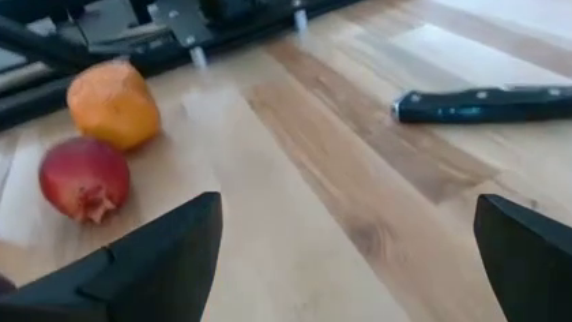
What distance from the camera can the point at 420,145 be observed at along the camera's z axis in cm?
24.5

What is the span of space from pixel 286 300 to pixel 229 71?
24.8 centimetres

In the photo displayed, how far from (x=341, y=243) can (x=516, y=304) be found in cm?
11.6

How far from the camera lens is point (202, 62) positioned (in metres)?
0.408

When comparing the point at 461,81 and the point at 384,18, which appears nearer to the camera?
the point at 461,81

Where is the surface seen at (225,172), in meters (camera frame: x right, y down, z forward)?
(-0.036, 0.007, 0.269)

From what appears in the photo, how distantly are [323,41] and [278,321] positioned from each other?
0.906ft

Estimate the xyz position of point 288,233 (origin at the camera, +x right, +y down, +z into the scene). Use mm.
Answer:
(1, 35, 215)

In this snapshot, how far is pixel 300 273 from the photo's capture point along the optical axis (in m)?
0.195

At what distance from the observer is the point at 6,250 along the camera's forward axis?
0.850 ft

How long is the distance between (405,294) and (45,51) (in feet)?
1.154

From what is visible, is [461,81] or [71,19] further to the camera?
[71,19]

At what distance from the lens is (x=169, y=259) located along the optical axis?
7.9 centimetres

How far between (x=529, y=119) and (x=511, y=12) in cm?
16.2

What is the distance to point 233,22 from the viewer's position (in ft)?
1.393

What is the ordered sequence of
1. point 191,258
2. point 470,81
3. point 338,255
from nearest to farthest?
point 191,258
point 338,255
point 470,81

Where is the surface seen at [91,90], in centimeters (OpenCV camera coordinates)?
(-12.4, -4.5, 28.9)

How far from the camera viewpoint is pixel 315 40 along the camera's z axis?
401mm

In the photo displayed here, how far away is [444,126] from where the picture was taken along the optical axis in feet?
0.831

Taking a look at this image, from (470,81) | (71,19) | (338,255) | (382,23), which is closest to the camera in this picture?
(338,255)

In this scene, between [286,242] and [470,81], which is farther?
[470,81]

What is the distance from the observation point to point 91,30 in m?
0.746

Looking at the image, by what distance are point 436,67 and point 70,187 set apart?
24.5 cm
